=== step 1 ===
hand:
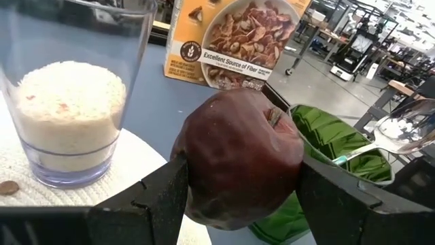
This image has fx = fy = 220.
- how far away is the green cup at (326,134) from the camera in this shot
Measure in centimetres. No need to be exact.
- Its depth is about 20 cm.
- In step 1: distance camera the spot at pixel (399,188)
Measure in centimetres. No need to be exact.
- Estimated at 178 cm.
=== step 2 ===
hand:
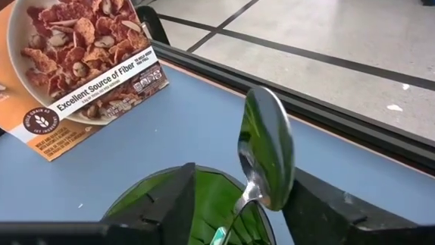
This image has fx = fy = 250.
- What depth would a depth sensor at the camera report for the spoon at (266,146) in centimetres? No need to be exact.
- Somewhere near 9 cm.
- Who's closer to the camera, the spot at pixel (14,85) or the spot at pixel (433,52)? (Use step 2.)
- The spot at pixel (14,85) sits closer.
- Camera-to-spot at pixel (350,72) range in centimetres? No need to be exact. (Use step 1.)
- I'd say 467 cm.
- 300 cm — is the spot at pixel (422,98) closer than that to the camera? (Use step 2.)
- Yes
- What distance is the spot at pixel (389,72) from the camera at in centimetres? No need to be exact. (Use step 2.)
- It's 138 cm away.
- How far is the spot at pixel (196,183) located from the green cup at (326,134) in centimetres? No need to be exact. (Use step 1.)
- Close to 15 cm.
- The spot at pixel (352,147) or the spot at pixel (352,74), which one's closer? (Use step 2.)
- I'd say the spot at pixel (352,147).
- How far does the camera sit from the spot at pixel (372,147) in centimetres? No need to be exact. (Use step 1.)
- Approximately 18 cm.
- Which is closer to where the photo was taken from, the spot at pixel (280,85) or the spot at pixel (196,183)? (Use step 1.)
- The spot at pixel (196,183) is in front.
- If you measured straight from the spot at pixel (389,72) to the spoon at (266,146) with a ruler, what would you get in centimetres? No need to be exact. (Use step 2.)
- Approximately 162 cm.
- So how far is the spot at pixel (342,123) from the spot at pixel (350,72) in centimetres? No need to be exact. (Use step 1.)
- My estimate is 534 cm.
